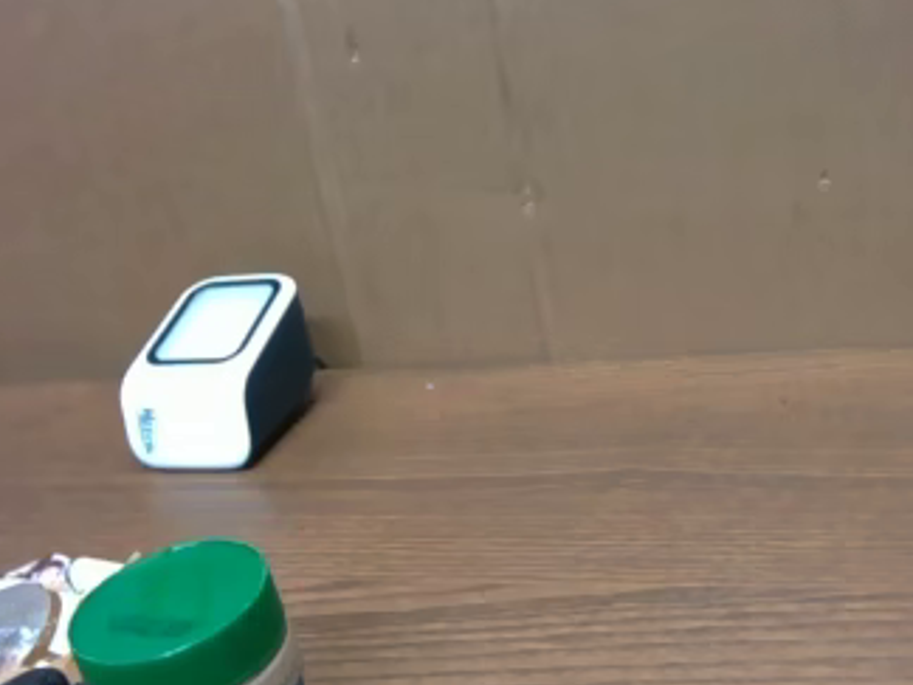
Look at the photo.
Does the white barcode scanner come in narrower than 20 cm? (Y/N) Y.
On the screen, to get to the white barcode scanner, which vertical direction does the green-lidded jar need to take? up
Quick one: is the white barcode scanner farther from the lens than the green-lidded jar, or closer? farther
